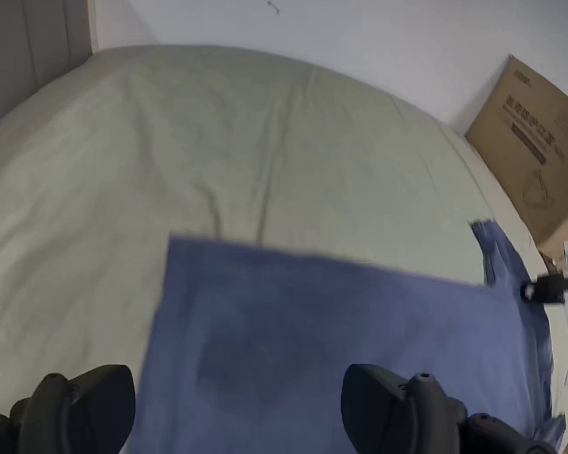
Operator: The spot at pixel 197,91 is how far from the camera?
Robot: 37.6 cm
Operator: What's the additional depth of the spot at pixel 392,268 compared with the spot at pixel 164,404?
Robot: 13.0 cm
Operator: Looking at this photo, is the spot at pixel 74,201 or the spot at pixel 98,295 farther from where the picture was taken?
Robot: the spot at pixel 74,201
Operator: What distance separates the spot at pixel 202,288 from the camera?
Robot: 16.6 cm
Operator: Camera-to-spot at pixel 125,266 range?
Robot: 15.9 cm
Operator: Report the point-to-point distance between the spot at pixel 98,295 and the spot at pixel 164,404.
Robot: 9.2 cm
